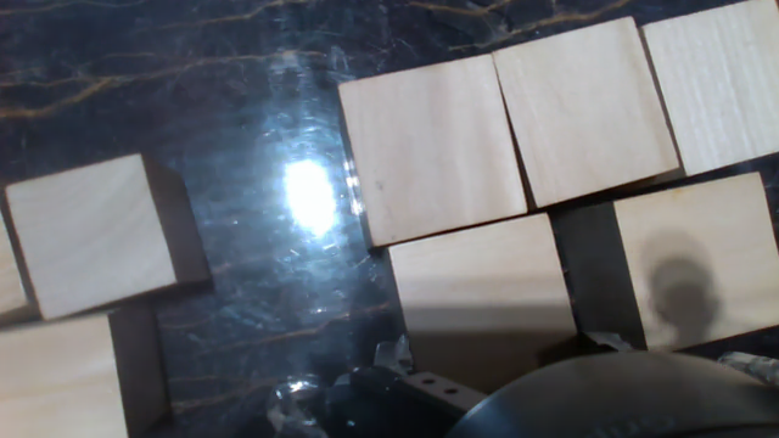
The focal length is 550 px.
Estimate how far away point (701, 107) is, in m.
0.212
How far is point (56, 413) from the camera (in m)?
0.190
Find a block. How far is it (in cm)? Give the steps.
Position in the image: (579, 93)
Endpoints: (564, 33), (607, 187)
Size in the image = sqrt((607 - 564)^2 + (187 - 33)^2) = 160 px
Actual size ≈ 6.0 cm
Depth = focal length * actual size / size in the image = 550 * 6.0 / 160 = 20.6 cm
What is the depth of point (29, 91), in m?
0.243
